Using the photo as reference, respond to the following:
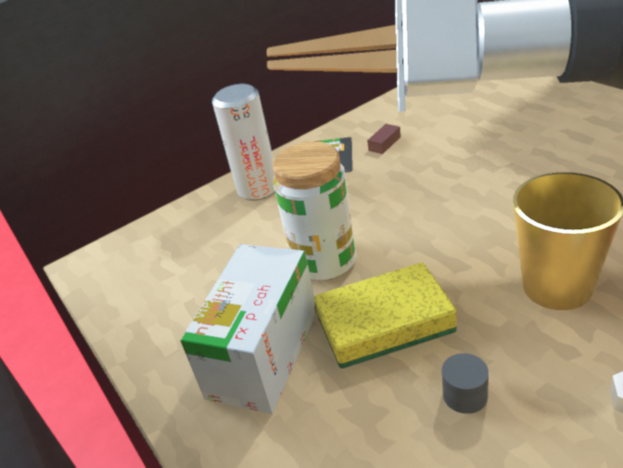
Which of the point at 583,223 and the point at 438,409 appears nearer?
the point at 438,409

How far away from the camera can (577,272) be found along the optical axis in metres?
0.527

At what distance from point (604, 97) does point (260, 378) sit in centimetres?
61.6

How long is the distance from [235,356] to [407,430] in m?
0.146

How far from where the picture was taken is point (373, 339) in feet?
1.758

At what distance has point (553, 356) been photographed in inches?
20.74

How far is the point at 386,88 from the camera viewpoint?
1.253 meters

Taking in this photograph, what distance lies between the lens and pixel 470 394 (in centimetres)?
48.0

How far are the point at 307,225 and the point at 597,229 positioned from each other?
24.4 cm

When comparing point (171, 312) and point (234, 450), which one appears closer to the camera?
point (234, 450)

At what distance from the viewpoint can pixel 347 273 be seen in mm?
643

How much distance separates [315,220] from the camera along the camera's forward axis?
58.6 centimetres

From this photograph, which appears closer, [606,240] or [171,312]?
[606,240]

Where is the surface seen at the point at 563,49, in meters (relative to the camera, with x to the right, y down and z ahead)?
(0.212, -0.155, 0.539)

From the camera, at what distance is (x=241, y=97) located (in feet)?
2.281

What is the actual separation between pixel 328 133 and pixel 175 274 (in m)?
0.317

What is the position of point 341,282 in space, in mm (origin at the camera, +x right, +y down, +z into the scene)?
(30, 49, 634)
